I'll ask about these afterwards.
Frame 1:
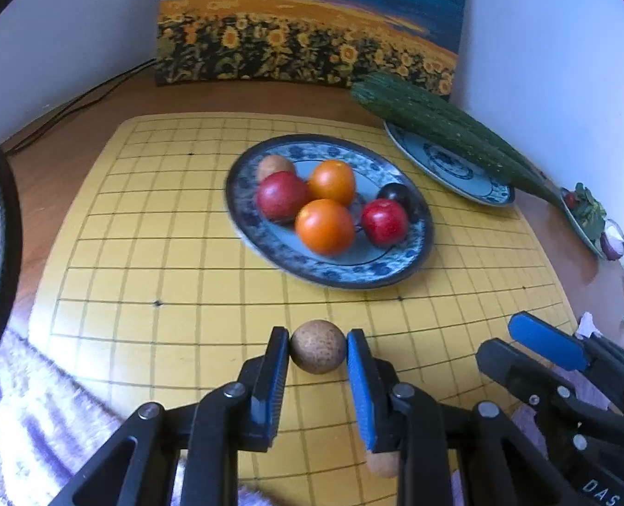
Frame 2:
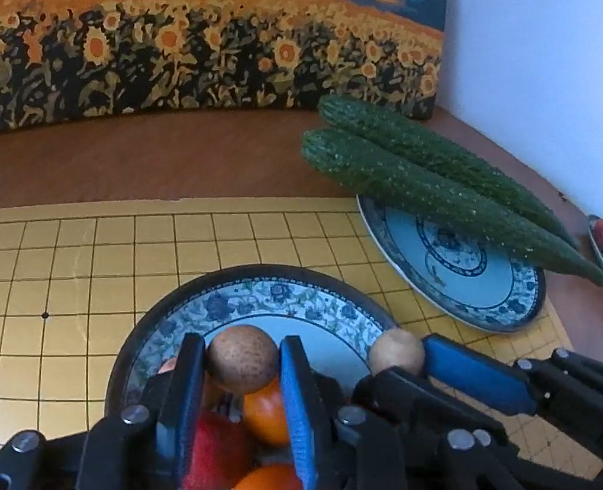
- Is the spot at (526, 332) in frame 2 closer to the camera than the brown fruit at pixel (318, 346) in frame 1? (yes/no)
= no
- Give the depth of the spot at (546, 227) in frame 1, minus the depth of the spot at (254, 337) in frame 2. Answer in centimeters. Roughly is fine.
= 18
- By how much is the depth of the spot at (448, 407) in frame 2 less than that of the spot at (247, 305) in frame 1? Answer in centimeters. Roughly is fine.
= 4
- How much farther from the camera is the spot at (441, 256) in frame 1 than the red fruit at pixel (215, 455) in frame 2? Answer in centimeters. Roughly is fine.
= 10
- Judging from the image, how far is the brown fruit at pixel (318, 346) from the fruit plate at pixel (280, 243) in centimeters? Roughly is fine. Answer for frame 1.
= 8
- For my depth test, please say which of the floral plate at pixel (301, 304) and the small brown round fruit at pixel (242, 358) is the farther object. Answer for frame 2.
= floral plate
